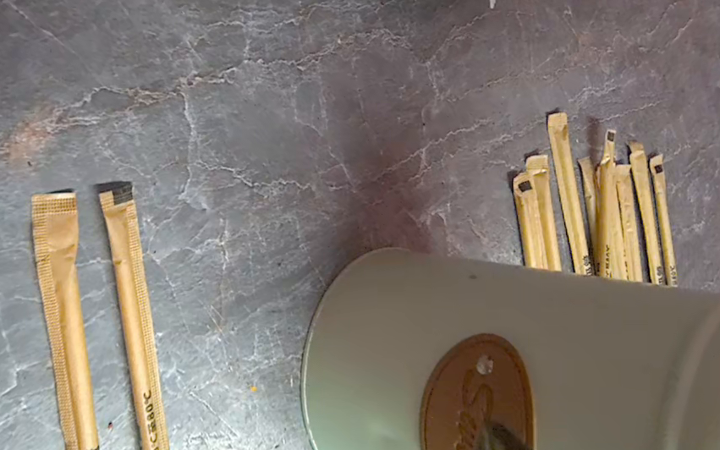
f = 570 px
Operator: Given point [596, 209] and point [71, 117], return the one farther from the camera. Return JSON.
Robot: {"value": "point [596, 209]"}
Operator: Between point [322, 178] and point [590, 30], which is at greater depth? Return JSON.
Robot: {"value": "point [590, 30]"}
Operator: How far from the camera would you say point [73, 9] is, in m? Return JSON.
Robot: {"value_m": 0.180}
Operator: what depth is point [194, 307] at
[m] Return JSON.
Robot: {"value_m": 0.222}
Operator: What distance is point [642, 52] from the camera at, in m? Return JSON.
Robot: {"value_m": 0.472}
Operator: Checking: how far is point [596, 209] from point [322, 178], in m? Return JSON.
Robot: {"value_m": 0.227}
